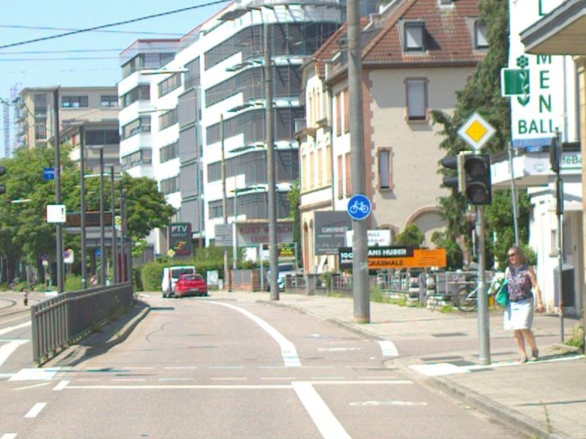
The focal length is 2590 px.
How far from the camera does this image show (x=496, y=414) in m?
28.1

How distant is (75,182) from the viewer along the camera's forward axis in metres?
46.7

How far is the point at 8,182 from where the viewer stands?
124 feet

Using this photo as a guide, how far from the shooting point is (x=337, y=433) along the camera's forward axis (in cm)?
2492

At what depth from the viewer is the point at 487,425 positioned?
2625 cm

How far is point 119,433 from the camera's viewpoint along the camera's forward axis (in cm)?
2466

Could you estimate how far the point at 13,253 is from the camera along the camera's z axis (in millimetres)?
36051

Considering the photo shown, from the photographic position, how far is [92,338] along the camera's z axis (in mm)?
46283
